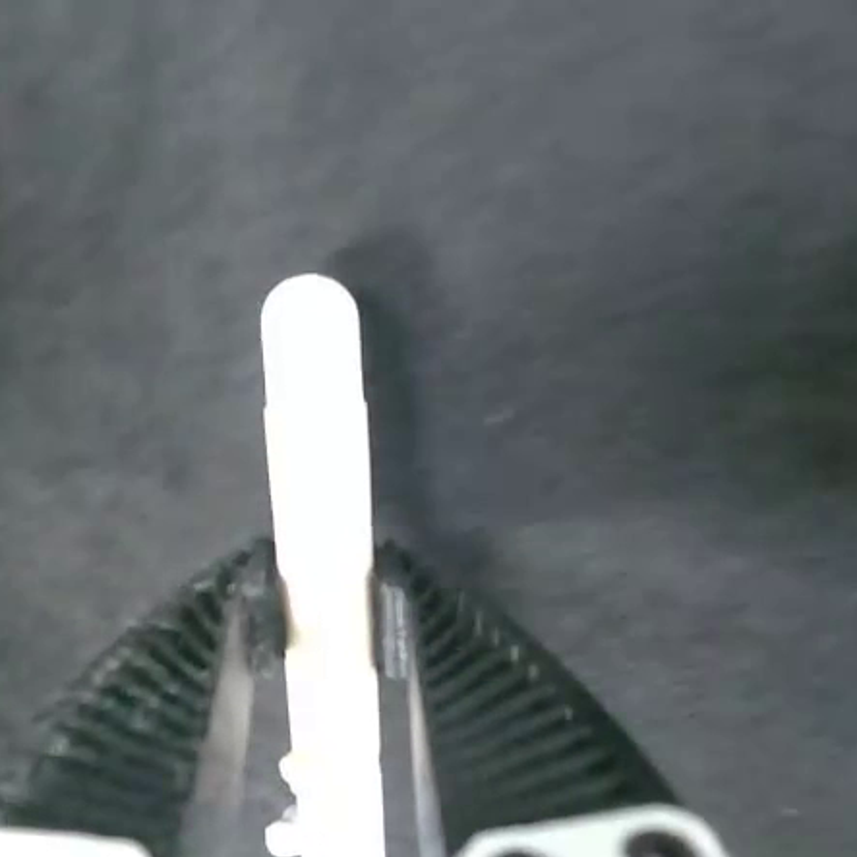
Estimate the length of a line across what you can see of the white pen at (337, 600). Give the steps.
True size ≈ 1.2 cm
Opposite edges: (287, 604), (370, 599)
Apparent size = √((370 - 287)² + (604 - 599)²) = 83 px
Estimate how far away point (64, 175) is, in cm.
10.5
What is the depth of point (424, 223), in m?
0.105
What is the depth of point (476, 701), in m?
0.100
